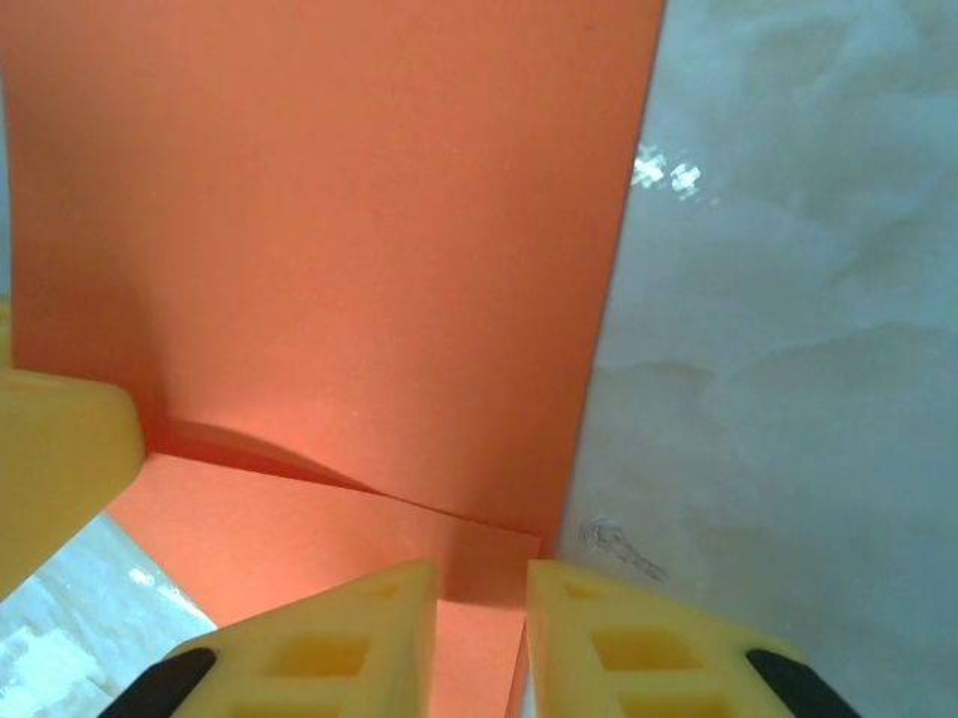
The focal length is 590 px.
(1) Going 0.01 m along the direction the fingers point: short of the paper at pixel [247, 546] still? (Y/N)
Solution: Y
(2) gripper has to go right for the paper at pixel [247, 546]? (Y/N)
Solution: N
